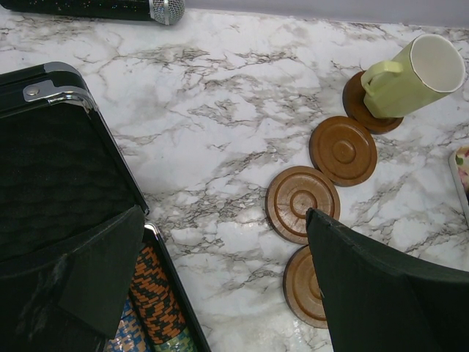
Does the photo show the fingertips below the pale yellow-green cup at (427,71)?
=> Yes.
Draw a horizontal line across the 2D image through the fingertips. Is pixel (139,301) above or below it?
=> Pixel (139,301) appears below the fingertips in the 2D image.
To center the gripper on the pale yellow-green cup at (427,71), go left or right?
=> In this image, the pale yellow-green cup at (427,71) sits on the gripper's right.
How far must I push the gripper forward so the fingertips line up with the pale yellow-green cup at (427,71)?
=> In the gripper's forward direction, the gap from the tips to the pale yellow-green cup at (427,71) measures 26.0 cm.
